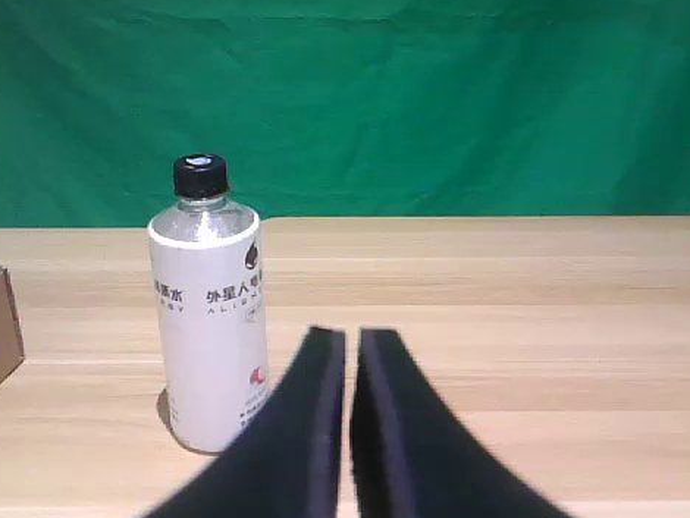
Q: How long would a straight line from point (463, 313) to point (264, 191) be?
[A] 27.8 cm
[B] 50.2 cm
A: B
Q: Which one is more in the foreground, point (549, 423) or point (264, 191)?
[A] point (549, 423)
[B] point (264, 191)
A: A
Q: How far away from the viewer does point (463, 313) sit?
[A] 90.2 cm
[B] 62.3 cm
A: B
